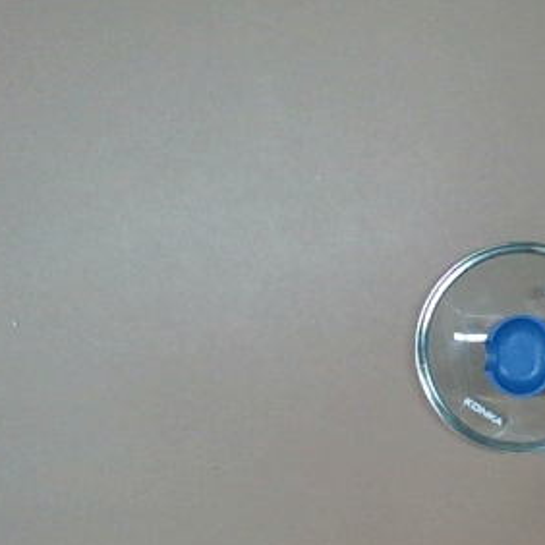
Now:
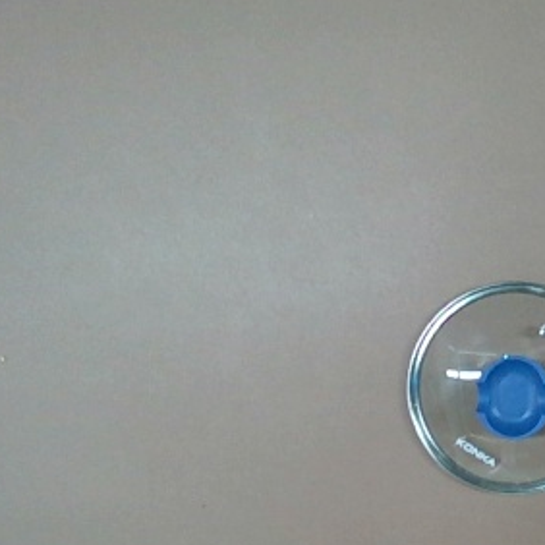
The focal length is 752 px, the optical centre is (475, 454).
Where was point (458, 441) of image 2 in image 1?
[466, 401]
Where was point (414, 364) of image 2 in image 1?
[422, 324]
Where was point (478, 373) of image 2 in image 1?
[484, 335]
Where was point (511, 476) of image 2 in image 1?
[518, 436]
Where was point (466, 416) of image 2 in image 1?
[474, 375]
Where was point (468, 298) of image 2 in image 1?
[475, 258]
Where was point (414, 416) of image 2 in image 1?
[422, 376]
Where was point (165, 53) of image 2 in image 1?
[170, 14]
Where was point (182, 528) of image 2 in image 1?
[194, 490]
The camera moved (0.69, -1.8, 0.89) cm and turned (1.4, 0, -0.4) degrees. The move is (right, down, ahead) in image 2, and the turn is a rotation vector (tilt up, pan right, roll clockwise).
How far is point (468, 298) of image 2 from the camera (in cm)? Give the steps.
Same point in image 1: (475, 258)
Lens distortion: small
Without the rotation = (475, 258) rotated by (-1.4, 0, 0.4) degrees = (476, 278)
Shift in y = 278 - 298 = -20 px
Pixels from centre = 278 - 454 = -176 px
Depth = (focal length · move down - pixels from centre · move ahead) / shift = (752 · (-1.8) - (-176) · 0.89) / (-20) = (-1353.6 - (-156.64)) / (-20) = -1196.96 / (-20) = 59.8 cm
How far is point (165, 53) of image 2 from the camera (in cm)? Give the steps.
Same point in image 1: (170, 14)
Lens distortion: too large to triangulate
Estimated depth ≈ 56.8 cm
